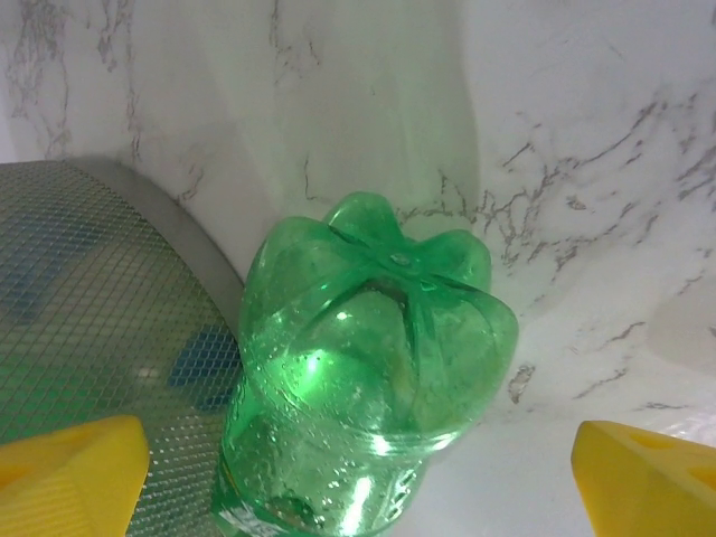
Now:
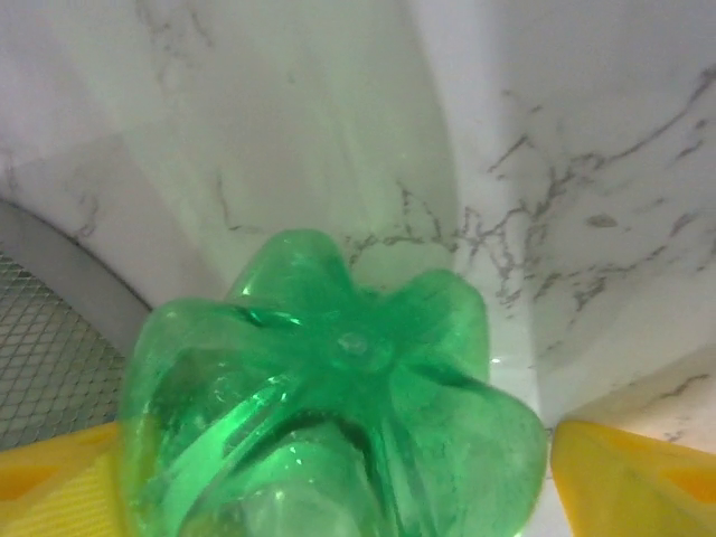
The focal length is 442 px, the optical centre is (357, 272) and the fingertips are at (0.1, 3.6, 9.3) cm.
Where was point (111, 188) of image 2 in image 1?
[217, 162]
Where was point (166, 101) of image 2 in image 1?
[276, 99]
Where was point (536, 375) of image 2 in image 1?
[525, 321]
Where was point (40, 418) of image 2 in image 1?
[149, 323]
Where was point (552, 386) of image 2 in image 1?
[536, 330]
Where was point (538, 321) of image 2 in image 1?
[529, 279]
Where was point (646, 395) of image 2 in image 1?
[601, 338]
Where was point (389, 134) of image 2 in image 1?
[437, 136]
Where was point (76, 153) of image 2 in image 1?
[195, 133]
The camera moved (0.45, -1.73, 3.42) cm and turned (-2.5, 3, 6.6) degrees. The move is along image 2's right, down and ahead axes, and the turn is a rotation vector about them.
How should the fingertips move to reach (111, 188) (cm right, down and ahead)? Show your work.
In image 1: (217, 162)
Lens distortion: small
With the camera's turn undone = (217, 162) rotated by (2.5, -3, -6.6) degrees = (176, 158)
Disparity in x = 176 - 111 = 65 px
Pixels from centre = 176 - 357 = -181 px
Depth = (focal length * move right - pixels from centre * move ahead) / disparity = (442 * 0.45 - (-181) * 3.42) / 65 = (198.9 - (-619.02)) / 65 = 817.92 / 65 = 12.6 cm
Right of the camera = (x - centre x) * depth / focal length = (111 - 357) * 12.6 / 442 = -7.0 cm
Down from the camera = (y - centre y) * depth / focal length = (188 - 272) * 12.6 / 442 = -2.4 cm
Offset = (right, down, depth) - fingertips = (-7.0, -2.4, 12.6) - (0.1, 3.6, 9.3) = (-7.1, -6.0, 3.3) cm
Between the fingers? no
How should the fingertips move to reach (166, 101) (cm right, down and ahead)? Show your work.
In image 1: (276, 99)
Lens distortion: small
With the camera's turn undone = (276, 99) rotated by (2.5, -3, -6.6) degrees = (229, 86)
Disparity in x = 229 - 166 = 63 px
Pixels from centre = 229 - 357 = -128 px
Depth = (focal length * move right - pixels from centre * move ahead) / disparity = (442 * 0.45 - (-128) * 3.42) / 63 = (198.9 - (-437.76)) / 63 = 636.66 / 63 = 10.1 cm
Right of the camera = (x - centre x) * depth / focal length = (166 - 357) * 10.1 / 442 = -4.4 cm
Down from the camera = (y - centre y) * depth / focal length = (101 - 272) * 10.1 / 442 = -3.9 cm
Offset = (right, down, depth) - fingertips = (-4.4, -3.9, 10.1) - (0.1, 3.6, 9.3) = (-4.5, -7.5, 0.8) cm
Between the fingers? no
